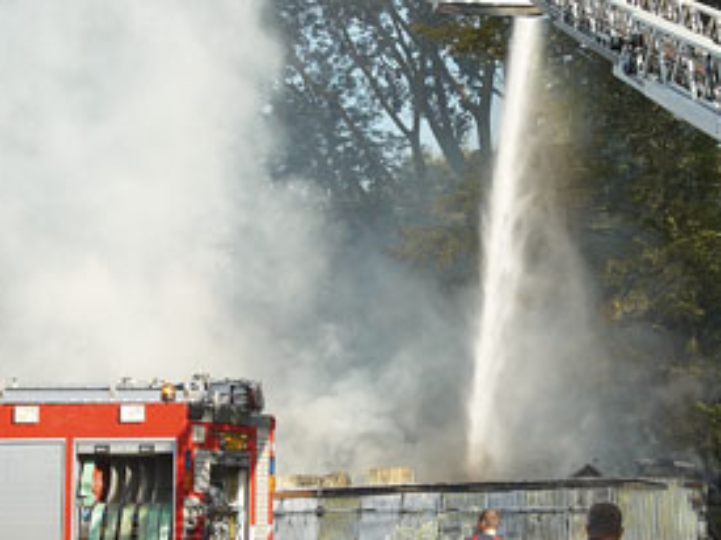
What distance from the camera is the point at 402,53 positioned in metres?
40.6

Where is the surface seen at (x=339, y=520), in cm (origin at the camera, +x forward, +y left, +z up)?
(2056, 25, -308)

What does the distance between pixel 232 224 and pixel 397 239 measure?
4.50 meters

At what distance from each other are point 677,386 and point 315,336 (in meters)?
10.4

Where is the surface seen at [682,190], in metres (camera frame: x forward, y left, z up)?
(26.98, -5.26, 1.31)

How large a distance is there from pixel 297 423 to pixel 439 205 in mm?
5380

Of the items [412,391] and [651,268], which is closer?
[651,268]

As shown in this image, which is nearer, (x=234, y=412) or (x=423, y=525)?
(x=234, y=412)

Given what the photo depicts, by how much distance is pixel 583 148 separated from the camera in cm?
3026

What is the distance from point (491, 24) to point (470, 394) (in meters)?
7.35

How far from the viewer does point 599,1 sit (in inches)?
712

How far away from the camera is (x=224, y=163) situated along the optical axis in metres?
35.4

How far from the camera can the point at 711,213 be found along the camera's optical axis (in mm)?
27798

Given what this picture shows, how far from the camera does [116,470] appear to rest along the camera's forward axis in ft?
44.5

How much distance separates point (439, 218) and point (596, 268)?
16.8ft

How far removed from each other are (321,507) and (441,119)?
21.0 metres

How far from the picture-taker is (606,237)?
3142 centimetres

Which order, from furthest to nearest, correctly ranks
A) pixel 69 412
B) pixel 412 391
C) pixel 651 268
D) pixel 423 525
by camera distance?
pixel 412 391 → pixel 651 268 → pixel 423 525 → pixel 69 412

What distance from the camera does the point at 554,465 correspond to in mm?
30425

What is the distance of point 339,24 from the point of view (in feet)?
133

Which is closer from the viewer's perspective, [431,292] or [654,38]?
[654,38]

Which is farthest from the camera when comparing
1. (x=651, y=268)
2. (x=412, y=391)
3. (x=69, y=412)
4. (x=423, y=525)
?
(x=412, y=391)

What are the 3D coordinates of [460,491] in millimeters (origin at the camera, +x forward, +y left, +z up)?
(20515, -1225, -2732)
